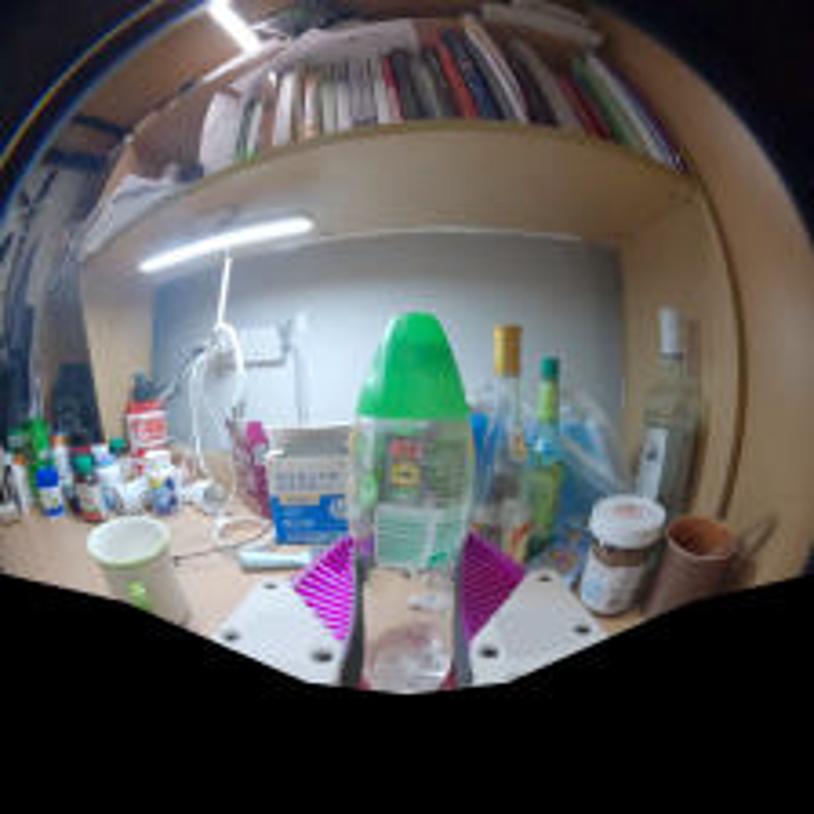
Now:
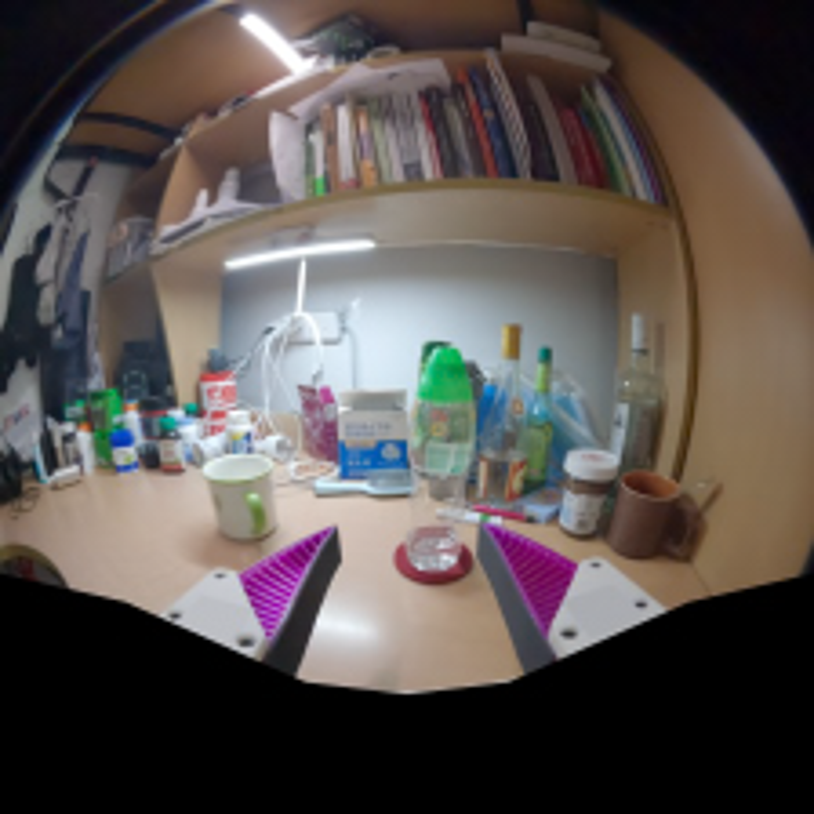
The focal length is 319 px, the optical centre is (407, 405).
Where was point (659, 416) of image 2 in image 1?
[697, 441]
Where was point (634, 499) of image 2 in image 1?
[685, 563]
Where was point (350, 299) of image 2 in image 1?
[296, 312]
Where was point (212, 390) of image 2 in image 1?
[137, 423]
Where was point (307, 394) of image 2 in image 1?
[234, 430]
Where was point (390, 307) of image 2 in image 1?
[342, 318]
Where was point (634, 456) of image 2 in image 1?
[671, 497]
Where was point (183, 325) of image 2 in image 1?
[109, 345]
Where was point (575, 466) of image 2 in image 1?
[608, 528]
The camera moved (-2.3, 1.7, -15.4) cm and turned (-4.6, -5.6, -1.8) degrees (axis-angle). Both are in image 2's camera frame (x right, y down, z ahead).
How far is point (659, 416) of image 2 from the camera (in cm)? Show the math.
Same point in image 1: (697, 441)
Lens distortion: too large to triangulate
Depth by eye: about 37.3 cm
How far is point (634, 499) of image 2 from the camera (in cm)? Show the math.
Same point in image 1: (685, 563)
Lens distortion: too large to triangulate
Depth by eye: about 28.9 cm
